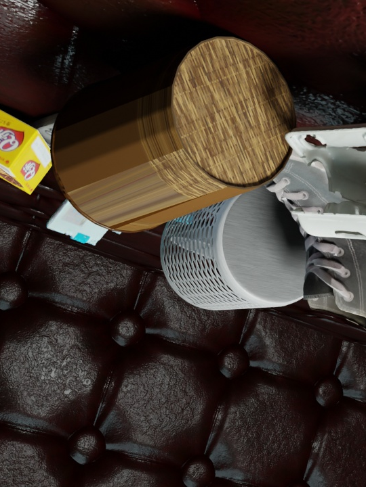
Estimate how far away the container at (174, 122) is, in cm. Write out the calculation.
Edges: (58, 182), (289, 89)
Actual size ~ 18.8 cm
Apparent size = sqrt((289 - 58)**2 + (182 - 89)**2) = 249 px
Focal length ~ 620 px
Depth = focal length * actual size / apparent size = 620 * 18.8 / 249 = 46.8 cm
